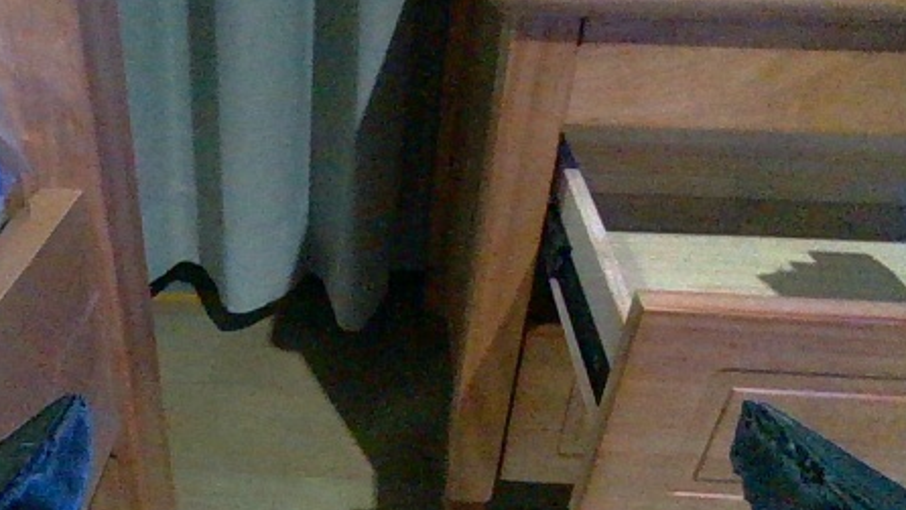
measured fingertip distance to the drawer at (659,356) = 25 cm
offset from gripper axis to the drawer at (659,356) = 12 cm right, then 12 cm down
